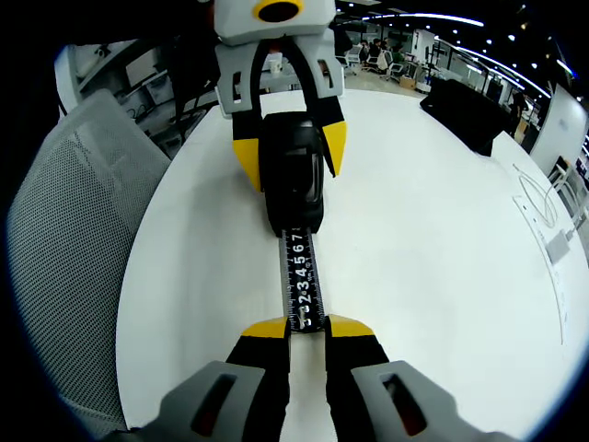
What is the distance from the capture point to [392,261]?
0.148 meters

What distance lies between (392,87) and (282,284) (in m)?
4.507

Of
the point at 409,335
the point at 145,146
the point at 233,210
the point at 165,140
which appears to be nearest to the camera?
the point at 409,335

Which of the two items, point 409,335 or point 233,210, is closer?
point 409,335

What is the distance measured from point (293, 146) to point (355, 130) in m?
0.210

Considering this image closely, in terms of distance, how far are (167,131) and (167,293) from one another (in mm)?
1686

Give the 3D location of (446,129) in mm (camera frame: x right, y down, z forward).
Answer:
(329, -220, 313)

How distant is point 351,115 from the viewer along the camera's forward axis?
31.6 centimetres

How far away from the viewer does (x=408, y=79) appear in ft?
9.517

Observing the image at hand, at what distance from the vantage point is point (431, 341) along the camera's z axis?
10.5cm

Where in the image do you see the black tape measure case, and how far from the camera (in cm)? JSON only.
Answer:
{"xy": [293, 180], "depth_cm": 12.8}

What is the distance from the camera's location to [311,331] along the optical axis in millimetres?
115

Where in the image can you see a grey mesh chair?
(84, 231)

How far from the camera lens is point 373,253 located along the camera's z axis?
153 mm

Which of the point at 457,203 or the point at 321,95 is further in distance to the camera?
the point at 457,203

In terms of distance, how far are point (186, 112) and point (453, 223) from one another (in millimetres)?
1184

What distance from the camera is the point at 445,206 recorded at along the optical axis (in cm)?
18.0

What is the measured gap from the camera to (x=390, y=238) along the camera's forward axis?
0.160 m

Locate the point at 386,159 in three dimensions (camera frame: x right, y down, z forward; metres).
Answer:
(0.110, -0.087, 0.229)
